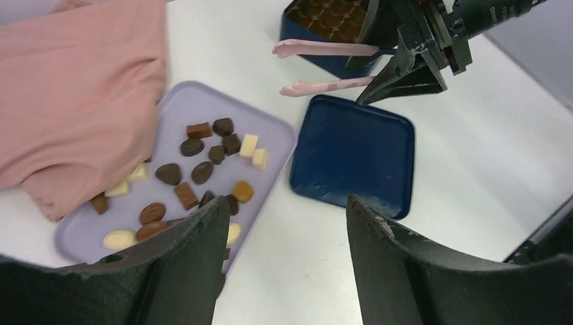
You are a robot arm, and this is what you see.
Distance between the glossy square blue lid at column 355, row 149 and the flat lilac tray at column 182, row 101 please
About 28.7 centimetres.
how far away is the glossy square blue lid at column 355, row 149 from the camera in this shot
About 47.0 centimetres.
Verify: the flat lilac tray at column 182, row 101 has smaller depth from the camera than pixel column 84, row 240. Yes or no?
No.
how far pixel column 498, row 143 from pixel column 537, row 205
About 11.6 centimetres.
Please report the distance between the lens and pixel column 537, row 205.
About 46.9 centimetres.
Relative to the camera, is pixel column 236, row 225 nearer than pixel column 223, row 227? Yes or no?
No.
Along the viewing direction, how far away is pixel column 498, row 143?
About 51.1 centimetres.
Which is the closer of the two, pixel column 481, row 240 or pixel column 111, row 252?
Pixel column 111, row 252.
